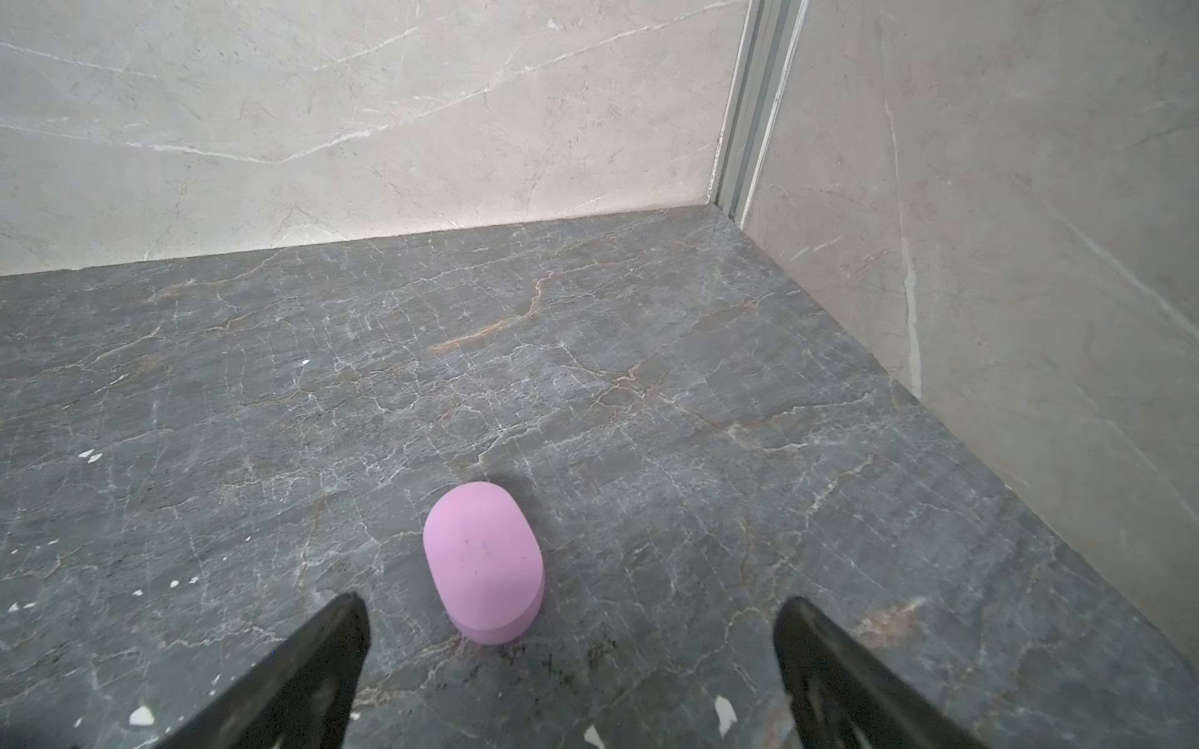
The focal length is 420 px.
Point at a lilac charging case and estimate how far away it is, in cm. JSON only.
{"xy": [481, 544], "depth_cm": 16.8}
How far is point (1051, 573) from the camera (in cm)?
18.7
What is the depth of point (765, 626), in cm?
17.2
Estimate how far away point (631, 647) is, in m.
0.167
